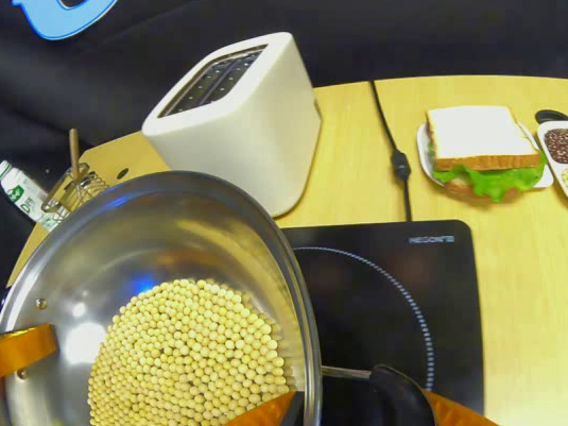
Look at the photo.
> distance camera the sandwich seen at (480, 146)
0.287 metres.
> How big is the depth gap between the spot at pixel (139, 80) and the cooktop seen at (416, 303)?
0.504 metres.
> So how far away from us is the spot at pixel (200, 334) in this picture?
0.207 metres.
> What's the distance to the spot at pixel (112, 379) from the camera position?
0.209 metres.
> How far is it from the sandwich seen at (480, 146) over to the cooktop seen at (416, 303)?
0.189 metres.
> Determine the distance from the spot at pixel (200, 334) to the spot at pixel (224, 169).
0.186 metres.
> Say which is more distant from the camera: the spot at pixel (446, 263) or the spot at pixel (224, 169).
The spot at pixel (224, 169).
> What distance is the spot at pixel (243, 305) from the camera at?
0.206 metres.
